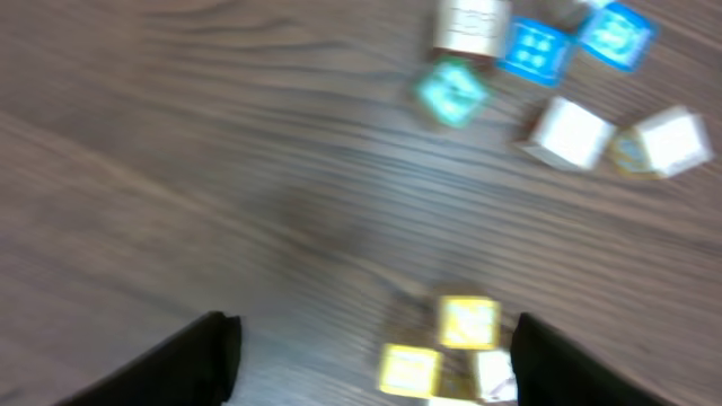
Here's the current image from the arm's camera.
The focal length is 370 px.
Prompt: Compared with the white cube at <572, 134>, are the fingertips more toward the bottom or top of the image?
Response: bottom

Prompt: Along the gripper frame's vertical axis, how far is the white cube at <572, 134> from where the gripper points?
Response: up by 1.7 cm

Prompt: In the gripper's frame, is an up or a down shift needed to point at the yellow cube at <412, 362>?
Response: down

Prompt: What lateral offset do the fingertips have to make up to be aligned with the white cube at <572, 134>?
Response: right by 12.0 cm

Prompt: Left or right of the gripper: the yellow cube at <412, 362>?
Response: right

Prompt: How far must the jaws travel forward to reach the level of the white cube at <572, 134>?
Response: 13.2 cm

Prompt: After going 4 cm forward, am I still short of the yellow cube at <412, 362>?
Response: yes

